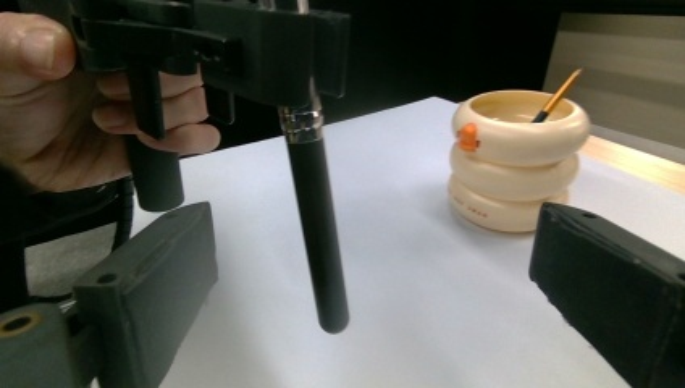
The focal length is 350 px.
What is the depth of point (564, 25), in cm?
137.4
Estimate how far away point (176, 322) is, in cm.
7.2
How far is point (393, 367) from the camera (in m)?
0.212
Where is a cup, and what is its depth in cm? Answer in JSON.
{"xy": [514, 164], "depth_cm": 26.2}
